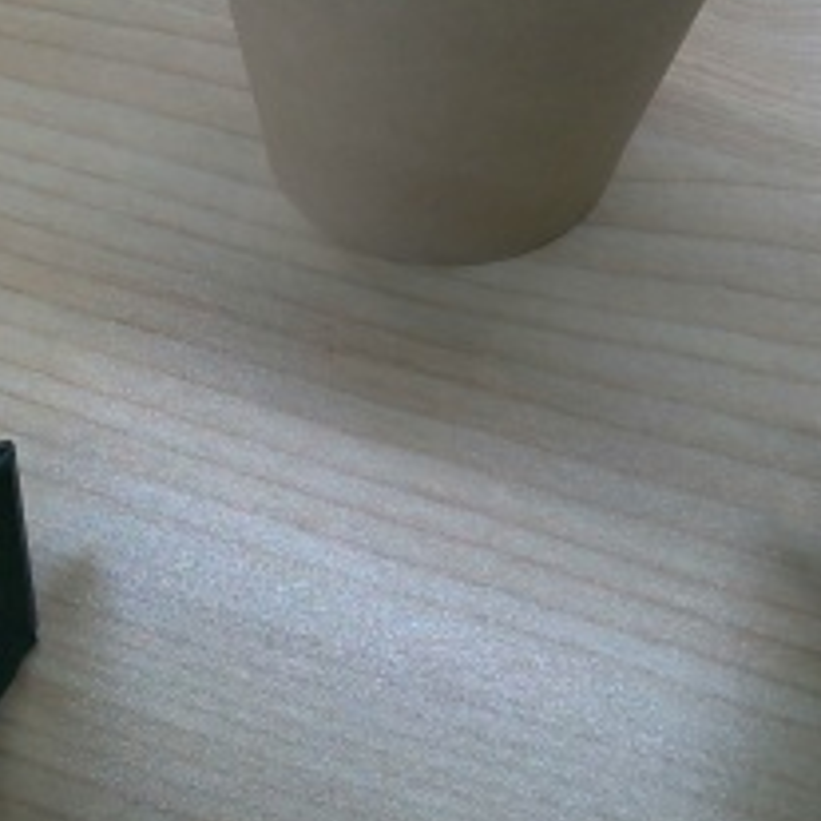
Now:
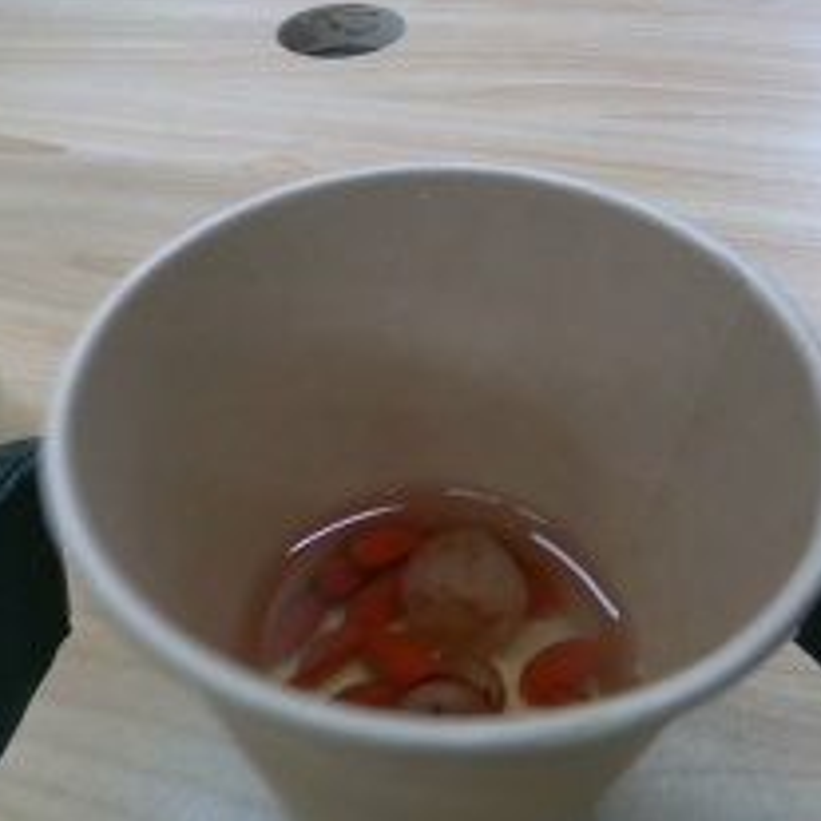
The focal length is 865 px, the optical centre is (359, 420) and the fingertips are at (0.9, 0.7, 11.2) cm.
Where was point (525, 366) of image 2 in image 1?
out of view
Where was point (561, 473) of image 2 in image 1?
out of view
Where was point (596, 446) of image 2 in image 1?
out of view
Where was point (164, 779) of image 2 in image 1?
[152, 155]
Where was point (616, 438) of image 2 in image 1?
out of view
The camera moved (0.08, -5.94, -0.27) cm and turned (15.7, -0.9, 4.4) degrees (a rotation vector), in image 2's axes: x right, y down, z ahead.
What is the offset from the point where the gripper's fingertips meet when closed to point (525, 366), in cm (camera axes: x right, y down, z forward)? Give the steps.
Match in image 1: out of view, so can't triangulate
Depth ≈ 11.7 cm
Right of the camera = (x - centre x) × depth / focal length = (525 - 359) × 11.7 / 865 = 2.2 cm
Down from the camera = (y - centre y) × depth / focal length = (366 - 420) × 11.7 / 865 = -0.7 cm
From the fingertips = (right, down, depth) - fingertips = (2.2, -0.7, 11.7) - (0.9, 0.7, 11.2) = (1.3, -1.4, 0.5) cm
Would closing now pinch that exact spot? maybe
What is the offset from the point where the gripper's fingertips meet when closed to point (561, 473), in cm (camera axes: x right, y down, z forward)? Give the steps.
Match in image 1: out of view, so can't triangulate
Depth ≈ 12.6 cm
Right of the camera = (x - centre x) × depth / focal length = (561 - 359) × 12.6 / 865 = 2.9 cm
Down from the camera = (y - centre y) × depth / focal length = (473 - 420) × 12.6 / 865 = 0.8 cm
From the fingertips = (right, down, depth) - fingertips = (2.9, 0.8, 12.6) - (0.9, 0.7, 11.2) = (2.0, 0.1, 1.4) cm
Would closing now pinch that exact spot? maybe
